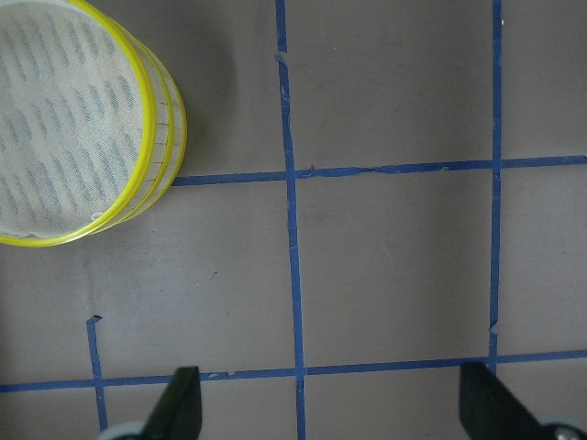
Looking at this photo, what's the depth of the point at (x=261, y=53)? 46.4 cm
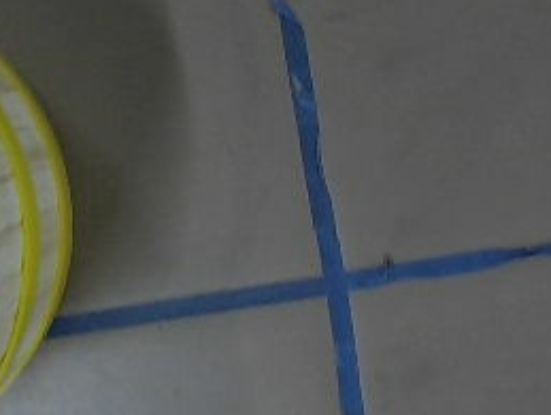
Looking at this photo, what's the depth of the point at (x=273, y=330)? 45.6 cm
